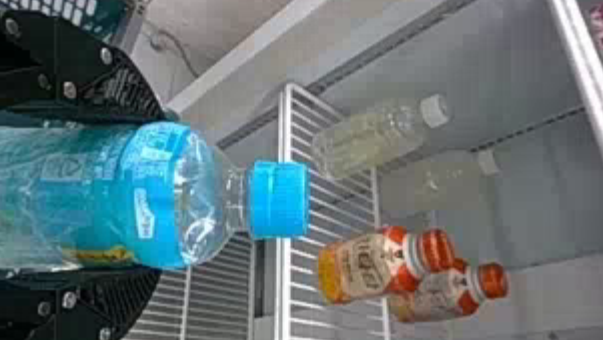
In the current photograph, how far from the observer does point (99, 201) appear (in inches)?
6.03

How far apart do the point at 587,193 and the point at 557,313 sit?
0.163 m

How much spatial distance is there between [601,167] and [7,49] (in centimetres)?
65.3

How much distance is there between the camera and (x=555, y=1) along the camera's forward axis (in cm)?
31.9

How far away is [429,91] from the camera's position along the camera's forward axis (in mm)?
549

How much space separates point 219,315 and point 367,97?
22.71 inches

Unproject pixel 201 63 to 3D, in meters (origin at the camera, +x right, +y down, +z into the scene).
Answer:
(-0.341, -0.363, 1.498)

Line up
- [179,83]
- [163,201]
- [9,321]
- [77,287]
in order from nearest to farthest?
[9,321], [77,287], [163,201], [179,83]

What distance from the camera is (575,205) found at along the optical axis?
0.574 meters

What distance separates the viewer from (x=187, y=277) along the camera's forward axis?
87.2cm

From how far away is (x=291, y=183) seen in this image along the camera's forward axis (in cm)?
17.4

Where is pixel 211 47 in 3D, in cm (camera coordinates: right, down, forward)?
(-31.1, -42.2, 151.7)

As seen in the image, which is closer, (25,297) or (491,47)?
(25,297)

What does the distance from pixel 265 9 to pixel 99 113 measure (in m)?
1.343

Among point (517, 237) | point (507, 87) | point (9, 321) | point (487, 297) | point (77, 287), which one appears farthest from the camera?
point (517, 237)

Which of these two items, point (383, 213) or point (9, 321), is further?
point (383, 213)

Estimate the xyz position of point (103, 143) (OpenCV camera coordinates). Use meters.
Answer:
(-0.073, -0.010, 0.161)

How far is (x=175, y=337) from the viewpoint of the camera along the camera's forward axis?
81.9 cm

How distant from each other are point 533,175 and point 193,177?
1.948ft

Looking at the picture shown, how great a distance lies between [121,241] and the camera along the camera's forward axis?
0.508ft

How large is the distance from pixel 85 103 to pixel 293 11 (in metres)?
0.368

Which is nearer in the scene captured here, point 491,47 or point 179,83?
point 491,47

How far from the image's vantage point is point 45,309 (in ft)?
0.373
